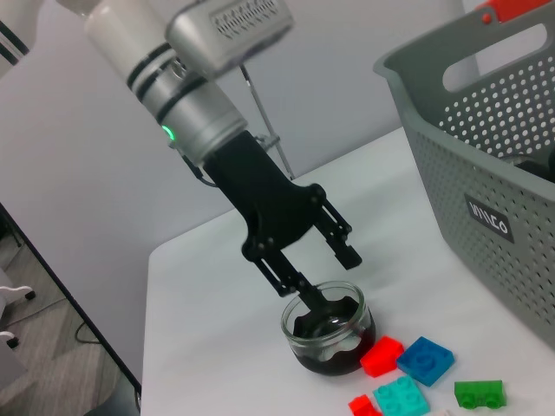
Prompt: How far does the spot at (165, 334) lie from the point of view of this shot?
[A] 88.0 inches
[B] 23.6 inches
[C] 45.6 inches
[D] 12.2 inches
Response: B

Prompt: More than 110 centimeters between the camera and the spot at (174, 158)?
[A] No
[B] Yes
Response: A

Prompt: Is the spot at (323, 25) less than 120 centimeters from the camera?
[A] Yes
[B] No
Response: A

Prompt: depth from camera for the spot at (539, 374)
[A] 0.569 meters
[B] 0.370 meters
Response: B

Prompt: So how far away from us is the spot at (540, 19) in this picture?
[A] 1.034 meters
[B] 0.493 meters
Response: B

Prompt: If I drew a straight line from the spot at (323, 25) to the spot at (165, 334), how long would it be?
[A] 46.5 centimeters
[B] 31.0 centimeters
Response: A

